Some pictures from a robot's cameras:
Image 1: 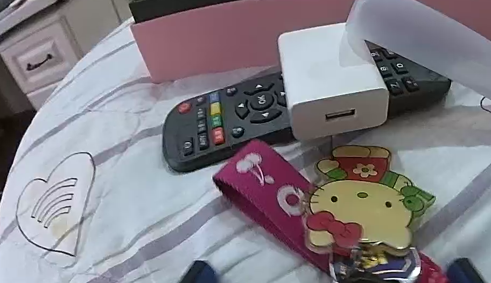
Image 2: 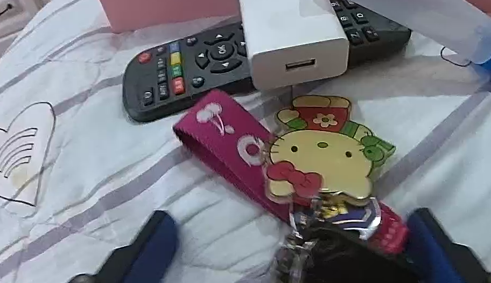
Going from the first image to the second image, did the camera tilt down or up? down
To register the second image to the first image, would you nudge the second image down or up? down
